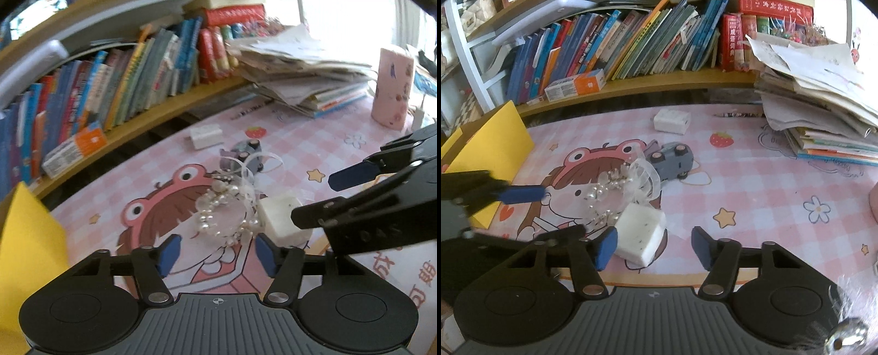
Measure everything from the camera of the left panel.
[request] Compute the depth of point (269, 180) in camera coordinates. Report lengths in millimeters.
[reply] The depth is 263 mm.
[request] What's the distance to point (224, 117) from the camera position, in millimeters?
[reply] Roughly 409 mm from the viewpoint.
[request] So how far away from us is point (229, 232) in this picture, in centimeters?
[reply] 21.9 cm from the camera.
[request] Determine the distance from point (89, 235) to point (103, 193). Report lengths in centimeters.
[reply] Roughly 8.7 cm in a straight line.
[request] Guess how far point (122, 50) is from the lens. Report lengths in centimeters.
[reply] Approximately 32.9 cm.
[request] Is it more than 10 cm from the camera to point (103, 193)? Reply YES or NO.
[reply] YES
